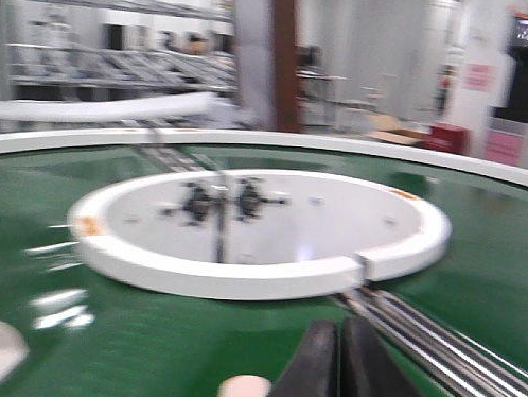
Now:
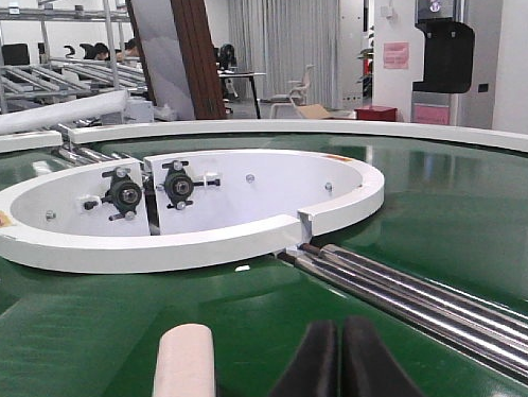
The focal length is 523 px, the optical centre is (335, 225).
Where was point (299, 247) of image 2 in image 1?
[354, 289]
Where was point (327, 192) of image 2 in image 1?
[388, 227]
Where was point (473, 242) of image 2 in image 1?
[525, 309]
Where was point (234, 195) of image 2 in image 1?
[300, 216]
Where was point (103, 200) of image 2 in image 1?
[180, 208]
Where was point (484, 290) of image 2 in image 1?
[526, 364]
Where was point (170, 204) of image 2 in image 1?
[239, 216]
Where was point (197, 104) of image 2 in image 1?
[275, 113]
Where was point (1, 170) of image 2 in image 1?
[92, 161]
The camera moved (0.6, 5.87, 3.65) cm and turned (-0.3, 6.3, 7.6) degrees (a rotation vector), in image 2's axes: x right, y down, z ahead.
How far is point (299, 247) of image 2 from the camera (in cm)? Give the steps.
Same point in image 1: (354, 289)
Lens distortion: small
Corrected for the turn = (354, 289) rotated by (0.3, -6.3, -7.6) degrees = (305, 287)
Parallax in y = 287 - 247 = 40 px
Pixels from centre = 287 - 225 = 62 px
Depth = (focal length * move down - pixels from centre * move ahead) / parallax = (523 * 5.87 - 62 * 3.65) / 40 = (3070.01 - 226.3) / 40 = 2843.71 / 40 = 71.1 cm
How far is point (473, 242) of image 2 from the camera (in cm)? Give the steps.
Same point in image 1: (525, 309)
Lens distortion: small
Corrected for the turn = (525, 309) rotated by (0.3, -6.3, -7.6) degrees = (471, 282)
Parallax in y = 282 - 242 = 40 px
Pixels from centre = 282 - 225 = 57 px
Depth = (focal length * move down - pixels from centre * move ahead) / parallax = (523 * 5.87 - 57 * 3.65) / 40 = (3070.01 - 208.05) / 40 = 2861.96 / 40 = 71.5 cm
